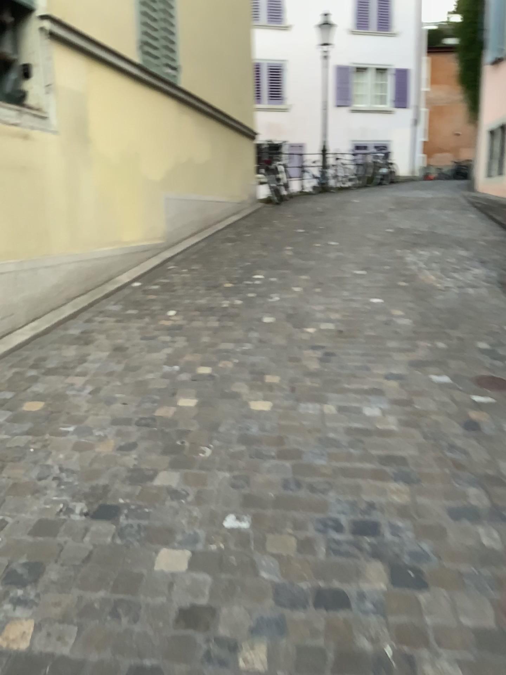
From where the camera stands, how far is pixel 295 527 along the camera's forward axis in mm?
1869

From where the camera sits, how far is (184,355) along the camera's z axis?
333 centimetres

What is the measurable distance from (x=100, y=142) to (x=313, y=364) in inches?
116

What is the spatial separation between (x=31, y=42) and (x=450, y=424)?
371 cm

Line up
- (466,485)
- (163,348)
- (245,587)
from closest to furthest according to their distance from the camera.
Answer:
(245,587)
(466,485)
(163,348)

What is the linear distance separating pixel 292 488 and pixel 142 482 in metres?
0.56

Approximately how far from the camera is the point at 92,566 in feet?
5.59

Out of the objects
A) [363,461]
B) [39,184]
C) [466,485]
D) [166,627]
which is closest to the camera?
[166,627]

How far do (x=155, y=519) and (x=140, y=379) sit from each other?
119cm

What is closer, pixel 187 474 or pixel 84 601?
pixel 84 601

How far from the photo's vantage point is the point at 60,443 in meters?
2.39

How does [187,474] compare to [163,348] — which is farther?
[163,348]

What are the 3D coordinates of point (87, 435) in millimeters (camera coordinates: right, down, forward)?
(-717, 456, 2449)

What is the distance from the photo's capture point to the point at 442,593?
1.60m

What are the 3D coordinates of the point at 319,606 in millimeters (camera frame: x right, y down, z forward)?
(186, 766, 1562)

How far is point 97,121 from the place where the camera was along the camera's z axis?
188 inches

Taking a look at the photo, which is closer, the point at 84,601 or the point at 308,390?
the point at 84,601

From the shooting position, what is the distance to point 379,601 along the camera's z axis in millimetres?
1575

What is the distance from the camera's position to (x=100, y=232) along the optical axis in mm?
4836

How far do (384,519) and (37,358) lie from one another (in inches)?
89.1

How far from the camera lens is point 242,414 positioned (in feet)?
8.65

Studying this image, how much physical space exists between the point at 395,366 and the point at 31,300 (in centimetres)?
240

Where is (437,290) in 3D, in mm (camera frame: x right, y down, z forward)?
(1500, -323, 4555)
